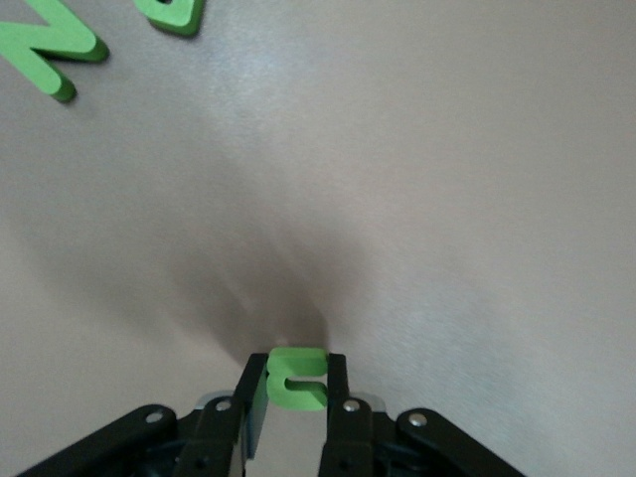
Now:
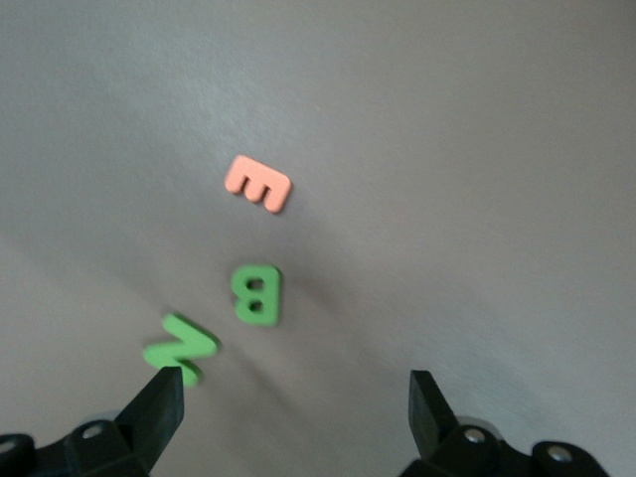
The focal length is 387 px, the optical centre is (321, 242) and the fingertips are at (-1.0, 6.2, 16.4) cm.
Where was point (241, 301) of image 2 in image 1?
out of view
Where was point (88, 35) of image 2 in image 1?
out of view
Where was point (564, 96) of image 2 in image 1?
out of view
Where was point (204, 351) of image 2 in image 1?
[78, 48]
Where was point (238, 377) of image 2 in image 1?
[125, 105]
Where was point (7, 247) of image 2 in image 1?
out of view
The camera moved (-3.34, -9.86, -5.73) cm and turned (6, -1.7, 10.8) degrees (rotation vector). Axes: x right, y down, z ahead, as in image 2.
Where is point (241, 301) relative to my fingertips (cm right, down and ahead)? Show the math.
Same point in image 1: out of view, so can't triangulate
Estimated depth ≈ 20.7 cm
Right of the camera = (x − centre x) × depth / focal length = (241 − 321) × 20.7 / 387 = -4.3 cm
Down from the camera = (y − centre y) × depth / focal length = (301 − 242) × 20.7 / 387 = 3.2 cm
From the fingertips = (right, down, depth) − fingertips = (-4.3, 3.2, 20.7) − (-1.0, 6.2, 16.4) = (-3.3, -3.0, 4.3) cm
Between the fingers? no
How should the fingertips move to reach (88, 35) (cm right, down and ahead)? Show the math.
Same point in image 1: out of view, so can't triangulate
Estimated depth ≈ 20.3 cm
Right of the camera ≈ -12.3 cm
Down from the camera ≈ -11.0 cm
From the fingertips = (right, down, depth) − fingertips = (-12.3, -11.0, 20.3) − (-1.0, 6.2, 16.4) = (-11.3, -17.2, 3.9) cm
Between the fingers? no
